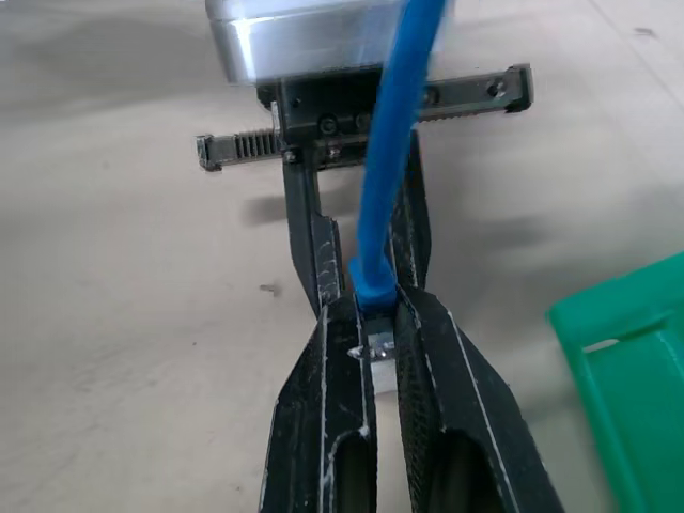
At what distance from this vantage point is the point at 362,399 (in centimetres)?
6.3

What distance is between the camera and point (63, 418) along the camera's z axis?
135 mm

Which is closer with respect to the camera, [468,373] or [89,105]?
[468,373]

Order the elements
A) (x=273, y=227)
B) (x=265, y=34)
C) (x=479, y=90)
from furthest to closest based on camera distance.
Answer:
(x=273, y=227), (x=479, y=90), (x=265, y=34)

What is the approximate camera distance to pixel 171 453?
130 mm

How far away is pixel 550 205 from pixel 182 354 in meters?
0.155

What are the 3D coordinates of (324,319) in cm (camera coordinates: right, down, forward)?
(-0.2, 1.2, 7.9)

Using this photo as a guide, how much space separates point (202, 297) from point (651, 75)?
0.243 metres

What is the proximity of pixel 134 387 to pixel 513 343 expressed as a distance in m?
0.129

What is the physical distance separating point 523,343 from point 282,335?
0.270ft

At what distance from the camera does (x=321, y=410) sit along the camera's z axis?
6.1 cm

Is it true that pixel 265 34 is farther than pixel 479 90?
No

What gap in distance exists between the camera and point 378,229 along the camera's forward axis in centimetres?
7.9

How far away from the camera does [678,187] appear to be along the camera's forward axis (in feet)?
0.587

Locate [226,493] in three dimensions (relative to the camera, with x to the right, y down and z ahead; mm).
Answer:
(-33, 71, 125)

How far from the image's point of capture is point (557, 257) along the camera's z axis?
0.161 metres

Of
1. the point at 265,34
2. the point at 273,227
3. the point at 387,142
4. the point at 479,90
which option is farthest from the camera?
the point at 273,227

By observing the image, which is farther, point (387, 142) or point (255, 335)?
point (255, 335)

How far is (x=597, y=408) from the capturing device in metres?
0.124

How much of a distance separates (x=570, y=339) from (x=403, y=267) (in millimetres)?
58

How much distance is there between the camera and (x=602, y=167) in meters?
0.184

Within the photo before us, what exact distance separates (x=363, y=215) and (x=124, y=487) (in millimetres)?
114

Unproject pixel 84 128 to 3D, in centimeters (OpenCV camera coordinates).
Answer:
(-12.0, -6.1, 19.9)
